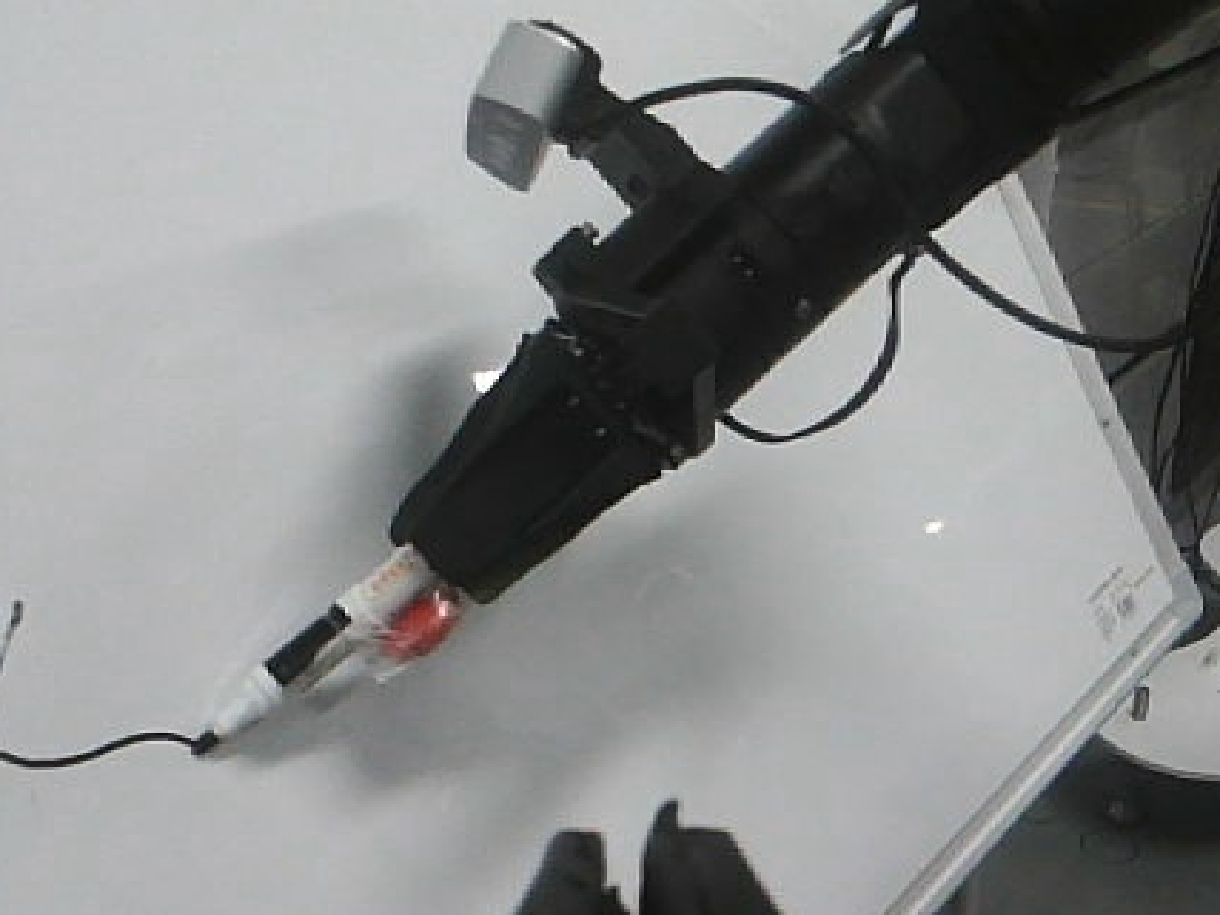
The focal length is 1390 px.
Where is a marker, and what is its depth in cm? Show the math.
Position in the image: (403, 577)
Endpoints: (193, 752), (424, 561)
Apparent span = √((424 - 193)² + (752 - 561)²) = 300 px
Real span ≈ 8.8 cm
Depth = focal length · real span / apparent span = 1390 · 8.8 / 300 = 40.8 cm
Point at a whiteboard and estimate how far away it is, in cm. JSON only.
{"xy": [129, 283], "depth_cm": 42.2}
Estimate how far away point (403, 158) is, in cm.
49.0
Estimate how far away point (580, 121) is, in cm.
40.2
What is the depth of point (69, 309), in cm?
40.9
